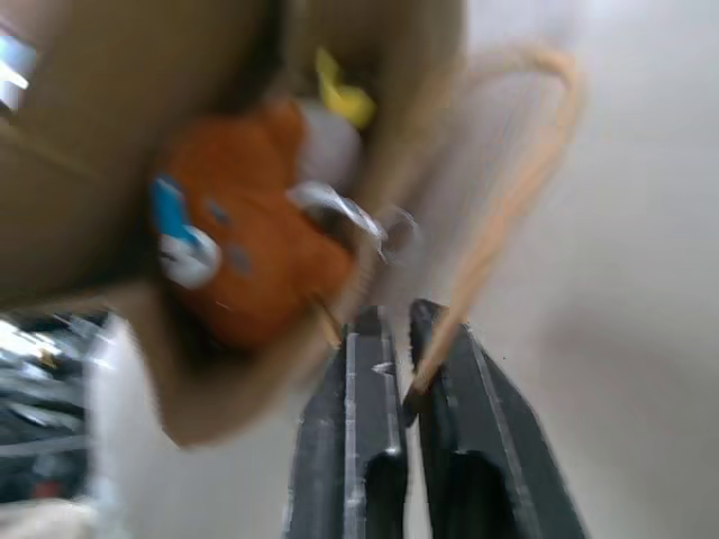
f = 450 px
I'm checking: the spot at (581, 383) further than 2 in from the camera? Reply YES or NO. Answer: YES
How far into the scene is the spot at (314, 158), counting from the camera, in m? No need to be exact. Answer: I'd say 0.17 m.
